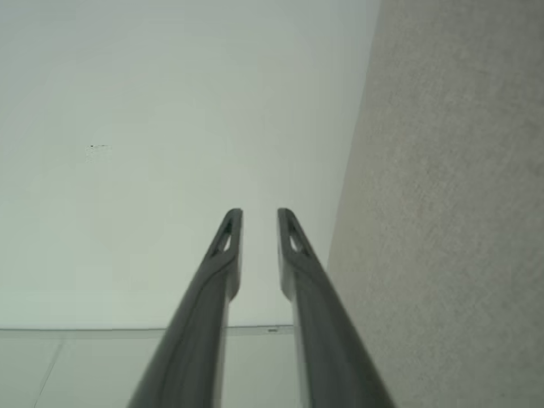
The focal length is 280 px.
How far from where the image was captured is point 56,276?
74.7 cm

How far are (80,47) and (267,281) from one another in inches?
28.46

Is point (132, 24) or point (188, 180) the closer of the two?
point (132, 24)

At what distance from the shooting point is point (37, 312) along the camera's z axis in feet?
2.670

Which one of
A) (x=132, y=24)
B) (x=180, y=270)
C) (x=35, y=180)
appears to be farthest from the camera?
(x=180, y=270)

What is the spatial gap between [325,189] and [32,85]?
2.081 feet

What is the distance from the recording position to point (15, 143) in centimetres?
52.7

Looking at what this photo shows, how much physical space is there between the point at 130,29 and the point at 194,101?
157 millimetres

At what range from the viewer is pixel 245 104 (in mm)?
545

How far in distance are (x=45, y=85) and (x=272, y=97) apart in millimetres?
429

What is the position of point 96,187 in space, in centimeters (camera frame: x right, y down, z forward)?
(-40.5, -3.9, 61.1)

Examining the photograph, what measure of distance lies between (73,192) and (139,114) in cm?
25.9

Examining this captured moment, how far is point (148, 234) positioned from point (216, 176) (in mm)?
253

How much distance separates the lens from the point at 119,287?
0.796 m

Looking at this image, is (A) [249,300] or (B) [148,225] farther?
(A) [249,300]

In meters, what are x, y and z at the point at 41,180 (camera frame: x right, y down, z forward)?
(-0.520, -0.053, 0.583)

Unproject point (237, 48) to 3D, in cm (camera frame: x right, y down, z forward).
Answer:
(-6.2, -27.9, 48.8)

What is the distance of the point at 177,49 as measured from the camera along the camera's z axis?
18.81 inches

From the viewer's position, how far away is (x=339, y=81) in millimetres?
537

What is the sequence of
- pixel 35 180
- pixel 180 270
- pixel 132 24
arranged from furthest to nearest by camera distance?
pixel 180 270 → pixel 35 180 → pixel 132 24

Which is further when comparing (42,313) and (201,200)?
(42,313)

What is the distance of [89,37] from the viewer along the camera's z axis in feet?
1.481

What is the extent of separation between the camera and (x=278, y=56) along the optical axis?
502mm
